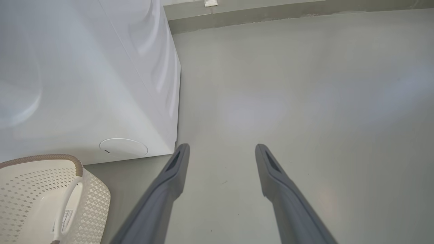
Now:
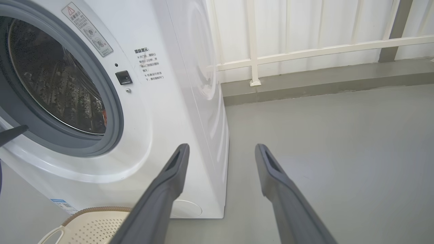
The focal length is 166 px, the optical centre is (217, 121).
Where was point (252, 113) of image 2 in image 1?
[207, 40]
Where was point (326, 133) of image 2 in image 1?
[283, 59]
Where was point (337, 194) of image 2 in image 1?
[288, 117]
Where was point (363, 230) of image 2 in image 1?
[308, 148]
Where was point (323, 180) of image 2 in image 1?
[276, 106]
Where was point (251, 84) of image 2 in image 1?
[205, 3]
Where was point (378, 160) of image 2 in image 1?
[329, 83]
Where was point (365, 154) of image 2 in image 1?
[318, 78]
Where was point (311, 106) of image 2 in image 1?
[272, 31]
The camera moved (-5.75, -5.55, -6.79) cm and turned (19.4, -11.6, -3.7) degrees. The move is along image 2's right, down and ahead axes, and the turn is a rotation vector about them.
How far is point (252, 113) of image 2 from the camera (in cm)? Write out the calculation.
In image 1: (207, 40)
Lens distortion: small
Without the rotation = (207, 40) rotated by (-19.4, 11.6, 3.7) degrees = (244, 102)
Disparity in y = 102 - 113 = -11 px
Pixels from centre = 102 - 121 = -19 px
Depth = (focal length × move down - pixels from centre × move ahead) / disparity = (166 × (-5.55) - (-19) × (-6.79)) / (-11) = (-921.3 - 129.01) / (-11) = -1050.31 / (-11) = 95.5 cm
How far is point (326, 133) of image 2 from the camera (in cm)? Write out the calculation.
In image 1: (283, 59)
Lens distortion: small
Without the rotation = (283, 59) rotated by (-19.4, 11.6, 3.7) degrees = (323, 120)
Disparity in y = 120 - 133 = -13 px
Pixels from centre = 120 - 121 = -1 px
Depth = (focal length × move down - pixels from centre × move ahead) / disparity = (166 × (-5.55) - (-1) × (-6.79)) / (-13) = (-921.3 - 6.79) / (-13) = -928.09 / (-13) = 71.4 cm
